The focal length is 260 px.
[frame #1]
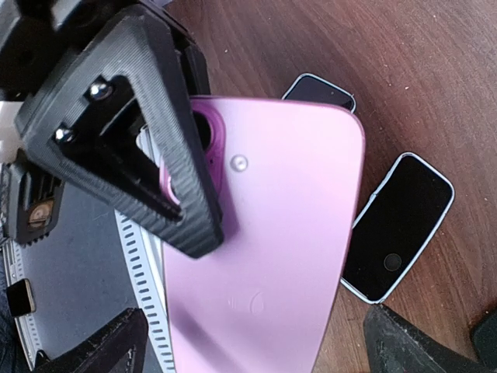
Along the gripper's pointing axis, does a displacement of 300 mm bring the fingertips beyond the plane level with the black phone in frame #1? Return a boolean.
True
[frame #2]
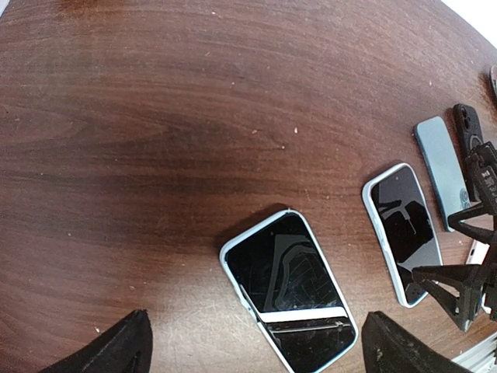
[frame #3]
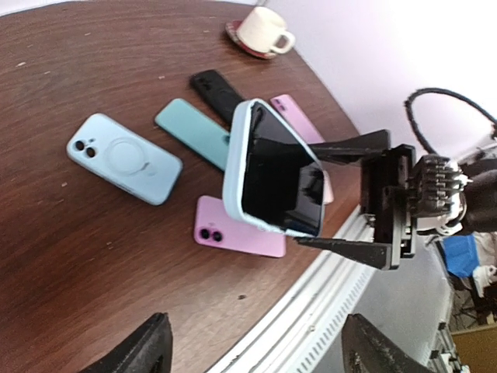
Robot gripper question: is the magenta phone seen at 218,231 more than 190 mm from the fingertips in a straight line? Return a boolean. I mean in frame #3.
True
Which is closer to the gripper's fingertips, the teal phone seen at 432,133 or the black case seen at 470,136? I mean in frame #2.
The teal phone
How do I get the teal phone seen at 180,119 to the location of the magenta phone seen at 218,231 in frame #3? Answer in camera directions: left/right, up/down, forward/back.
Right by 67 mm; down by 166 mm; back by 36 mm
